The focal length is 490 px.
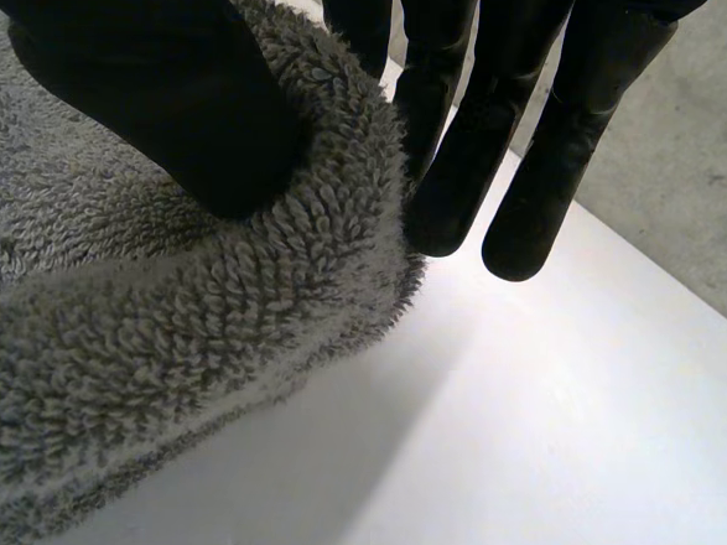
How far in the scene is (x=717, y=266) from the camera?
0.538 metres

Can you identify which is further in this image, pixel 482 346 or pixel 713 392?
pixel 713 392

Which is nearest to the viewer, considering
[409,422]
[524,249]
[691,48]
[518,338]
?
[524,249]

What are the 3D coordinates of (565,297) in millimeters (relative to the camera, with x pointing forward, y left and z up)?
(382, -159, -20)

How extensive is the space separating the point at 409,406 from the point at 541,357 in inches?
4.70

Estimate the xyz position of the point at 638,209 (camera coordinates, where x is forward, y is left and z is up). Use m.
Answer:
(0.559, -0.319, 0.073)

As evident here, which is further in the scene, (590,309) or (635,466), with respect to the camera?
(590,309)

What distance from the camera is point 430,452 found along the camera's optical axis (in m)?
0.216

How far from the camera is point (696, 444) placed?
325mm

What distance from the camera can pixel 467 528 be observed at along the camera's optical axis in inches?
7.86

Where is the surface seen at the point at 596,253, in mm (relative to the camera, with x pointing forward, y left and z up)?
(493, -237, 20)

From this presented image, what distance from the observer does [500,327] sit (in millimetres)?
308

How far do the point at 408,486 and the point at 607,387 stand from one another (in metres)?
0.185

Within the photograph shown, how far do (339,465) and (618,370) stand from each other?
9.46 inches

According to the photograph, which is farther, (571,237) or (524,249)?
(571,237)

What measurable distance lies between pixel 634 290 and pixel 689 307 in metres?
0.097

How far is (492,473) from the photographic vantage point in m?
0.224

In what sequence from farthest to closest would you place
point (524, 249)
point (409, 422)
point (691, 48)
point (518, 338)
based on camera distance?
1. point (691, 48)
2. point (518, 338)
3. point (409, 422)
4. point (524, 249)

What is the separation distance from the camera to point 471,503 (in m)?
0.209

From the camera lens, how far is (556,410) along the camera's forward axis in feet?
0.902

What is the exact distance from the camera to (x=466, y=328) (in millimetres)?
290

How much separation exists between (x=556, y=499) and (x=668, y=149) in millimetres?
448

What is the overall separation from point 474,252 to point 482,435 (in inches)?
6.39
